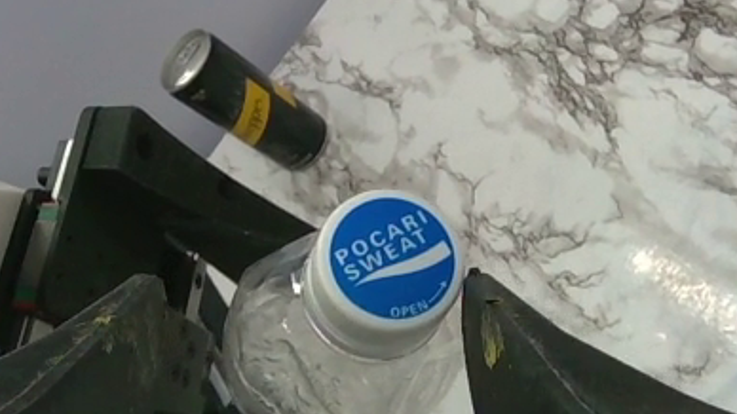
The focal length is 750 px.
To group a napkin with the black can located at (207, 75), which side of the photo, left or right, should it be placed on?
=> left
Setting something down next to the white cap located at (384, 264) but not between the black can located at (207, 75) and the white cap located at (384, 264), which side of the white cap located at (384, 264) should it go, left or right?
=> right
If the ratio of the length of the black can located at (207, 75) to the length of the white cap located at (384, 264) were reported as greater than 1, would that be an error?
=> no
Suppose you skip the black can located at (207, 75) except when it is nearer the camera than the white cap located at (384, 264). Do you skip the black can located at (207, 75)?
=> yes
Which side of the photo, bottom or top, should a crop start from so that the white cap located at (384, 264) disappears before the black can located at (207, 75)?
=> bottom
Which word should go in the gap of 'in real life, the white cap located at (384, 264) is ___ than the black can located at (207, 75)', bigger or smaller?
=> smaller
